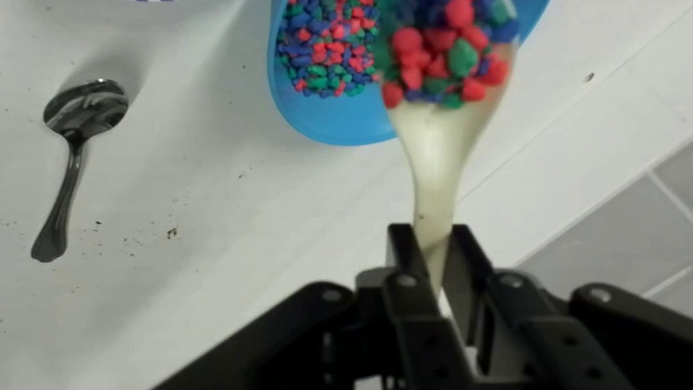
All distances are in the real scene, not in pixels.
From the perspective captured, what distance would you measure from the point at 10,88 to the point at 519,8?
0.289m

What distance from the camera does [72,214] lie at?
363 millimetres

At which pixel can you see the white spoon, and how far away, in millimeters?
(435,158), 152 millimeters

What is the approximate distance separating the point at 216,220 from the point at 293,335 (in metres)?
0.365

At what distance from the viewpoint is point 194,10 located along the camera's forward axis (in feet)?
0.933

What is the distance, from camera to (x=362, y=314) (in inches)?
4.79

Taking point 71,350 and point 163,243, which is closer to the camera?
point 163,243

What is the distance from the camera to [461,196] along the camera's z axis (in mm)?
654

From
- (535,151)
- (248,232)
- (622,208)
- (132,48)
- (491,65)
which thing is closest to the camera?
(491,65)

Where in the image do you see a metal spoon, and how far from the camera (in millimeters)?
(58, 217), 352 millimeters

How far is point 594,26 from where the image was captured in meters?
0.484

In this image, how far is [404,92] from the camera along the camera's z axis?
5.84 inches

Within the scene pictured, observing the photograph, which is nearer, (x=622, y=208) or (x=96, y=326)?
(x=96, y=326)

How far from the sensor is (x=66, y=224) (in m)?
0.366

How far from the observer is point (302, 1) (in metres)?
0.257

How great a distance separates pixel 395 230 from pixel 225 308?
0.485m

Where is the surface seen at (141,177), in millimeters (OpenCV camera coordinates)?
(-145, -12, 367)

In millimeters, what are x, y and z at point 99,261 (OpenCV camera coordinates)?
(-201, 54, 421)

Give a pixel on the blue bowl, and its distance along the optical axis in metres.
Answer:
[338, 125], 0.332 metres

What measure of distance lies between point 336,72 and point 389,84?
0.175 m
